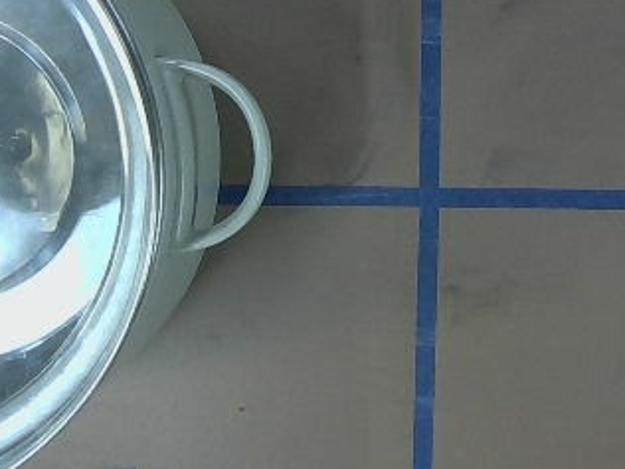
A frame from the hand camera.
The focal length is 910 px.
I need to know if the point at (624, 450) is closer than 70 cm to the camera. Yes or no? Yes
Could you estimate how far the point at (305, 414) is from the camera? 47.4 cm
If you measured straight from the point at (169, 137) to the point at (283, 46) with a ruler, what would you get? 12.7 cm
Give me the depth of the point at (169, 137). 33.6 cm
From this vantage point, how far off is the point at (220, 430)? 47.8 cm
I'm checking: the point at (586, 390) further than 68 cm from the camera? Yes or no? No
